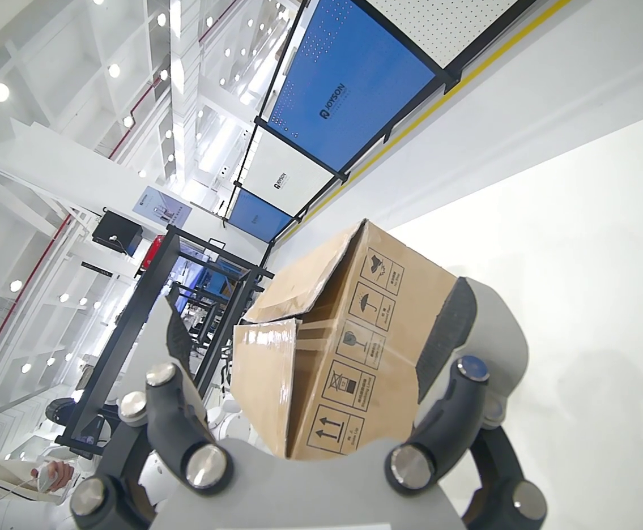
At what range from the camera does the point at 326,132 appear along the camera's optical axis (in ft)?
9.420

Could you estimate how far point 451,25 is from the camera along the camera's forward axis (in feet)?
5.561

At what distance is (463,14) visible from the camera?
1.618 m

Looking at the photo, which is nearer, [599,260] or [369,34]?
[599,260]

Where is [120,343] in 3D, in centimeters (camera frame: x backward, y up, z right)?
(-85.5, -25.4, -64.1)

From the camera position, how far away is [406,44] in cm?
189.1

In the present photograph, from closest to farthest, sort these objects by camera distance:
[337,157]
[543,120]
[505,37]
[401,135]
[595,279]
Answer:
[595,279] < [543,120] < [505,37] < [401,135] < [337,157]

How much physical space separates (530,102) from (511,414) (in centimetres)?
151.8

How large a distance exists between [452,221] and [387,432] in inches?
11.58

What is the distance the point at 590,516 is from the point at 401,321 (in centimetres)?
18.8

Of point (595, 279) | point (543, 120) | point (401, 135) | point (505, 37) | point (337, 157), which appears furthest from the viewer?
point (337, 157)

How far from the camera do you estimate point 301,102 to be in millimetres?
2613

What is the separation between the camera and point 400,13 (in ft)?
5.668

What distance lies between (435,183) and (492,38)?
1131 millimetres

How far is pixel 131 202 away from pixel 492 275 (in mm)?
4375

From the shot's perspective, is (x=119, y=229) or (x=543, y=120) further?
(x=119, y=229)

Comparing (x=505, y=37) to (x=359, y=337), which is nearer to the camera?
(x=359, y=337)

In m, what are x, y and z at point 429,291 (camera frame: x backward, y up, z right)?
(-0.292, -0.032, 0.114)

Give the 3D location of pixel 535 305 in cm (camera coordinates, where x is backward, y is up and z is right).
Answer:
(-25.0, -4.0, 20.0)

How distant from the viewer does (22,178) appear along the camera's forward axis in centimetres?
322.4

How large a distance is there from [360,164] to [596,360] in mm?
3121

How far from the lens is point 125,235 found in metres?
3.384

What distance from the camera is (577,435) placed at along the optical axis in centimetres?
18.5
